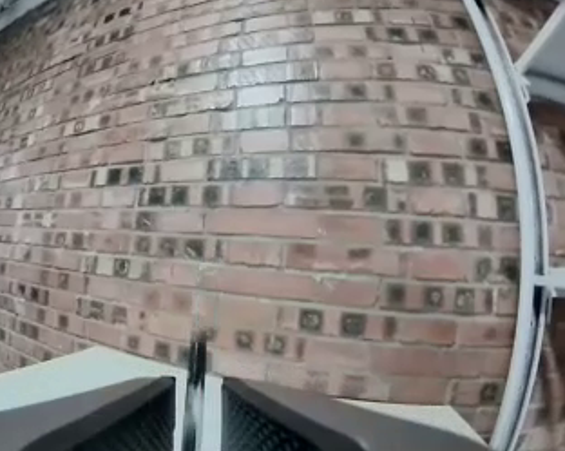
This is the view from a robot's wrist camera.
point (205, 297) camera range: 0.546 metres.
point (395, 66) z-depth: 0.607 metres.
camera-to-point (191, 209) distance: 0.583 metres.
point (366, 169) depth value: 0.568 metres.
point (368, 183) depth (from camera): 0.563 metres.
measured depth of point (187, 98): 0.638 metres.
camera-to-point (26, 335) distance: 0.561 metres.
